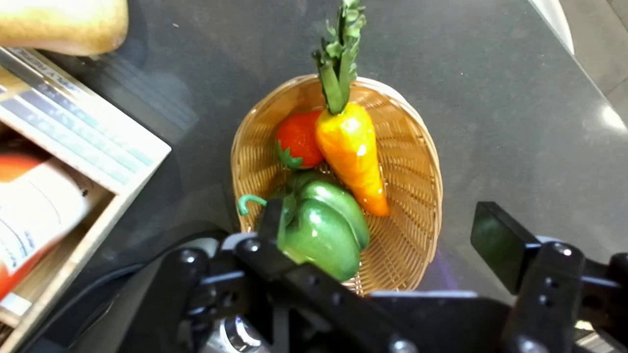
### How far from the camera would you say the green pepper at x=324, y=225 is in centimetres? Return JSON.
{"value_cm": 26.4}

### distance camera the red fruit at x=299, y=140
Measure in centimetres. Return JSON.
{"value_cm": 26.9}

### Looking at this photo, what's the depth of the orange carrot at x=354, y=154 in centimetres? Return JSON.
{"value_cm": 24.7}

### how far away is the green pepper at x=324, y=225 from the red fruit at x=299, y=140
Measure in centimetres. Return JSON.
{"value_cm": 6.6}

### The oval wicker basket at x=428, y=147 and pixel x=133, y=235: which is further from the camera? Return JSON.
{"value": "pixel x=133, y=235"}

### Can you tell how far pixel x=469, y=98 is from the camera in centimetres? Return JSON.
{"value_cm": 30.2}

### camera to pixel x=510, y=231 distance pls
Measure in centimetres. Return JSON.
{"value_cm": 13.2}

